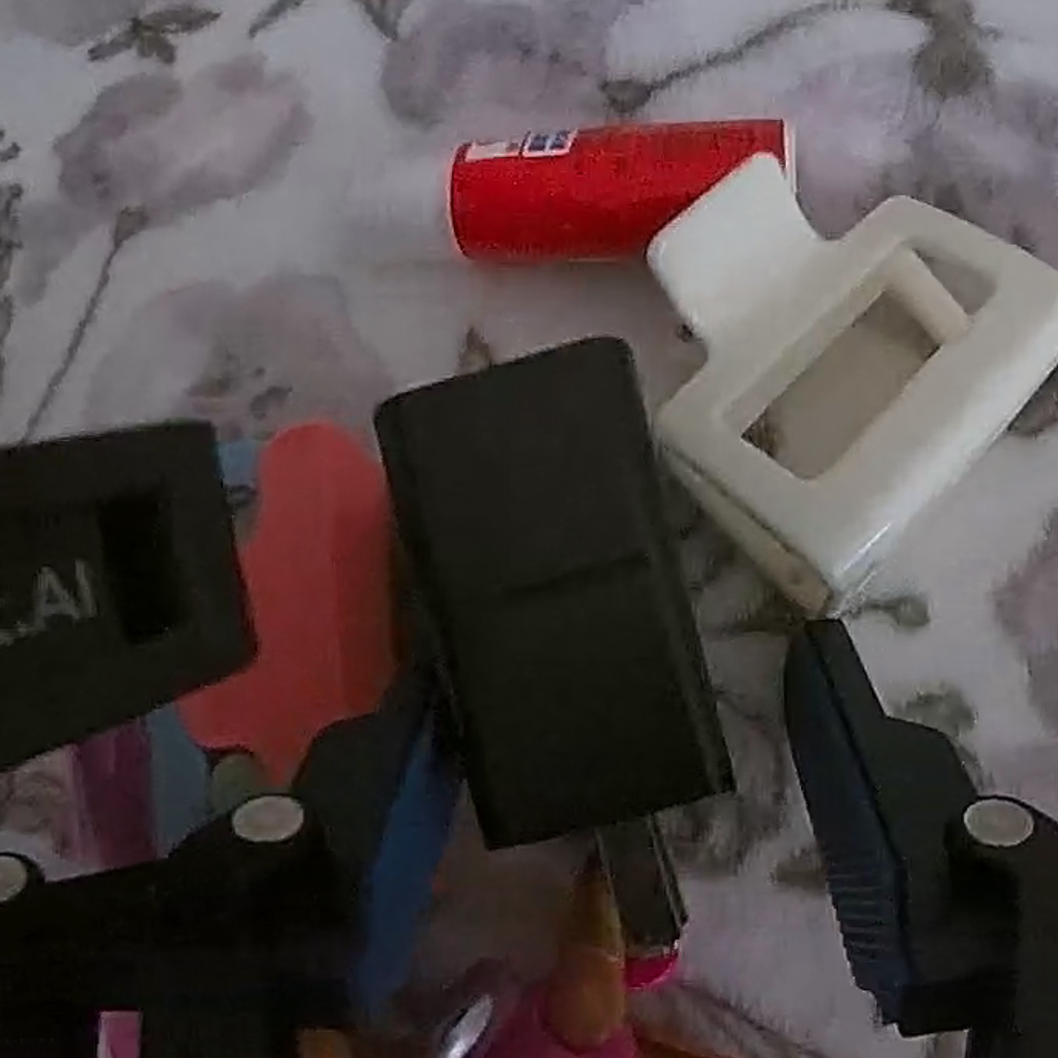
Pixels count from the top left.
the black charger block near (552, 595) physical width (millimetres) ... 29
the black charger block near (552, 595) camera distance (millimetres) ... 95
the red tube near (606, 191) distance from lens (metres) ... 0.137
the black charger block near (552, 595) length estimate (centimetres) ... 5.1
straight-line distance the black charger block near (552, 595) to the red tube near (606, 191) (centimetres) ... 6.6
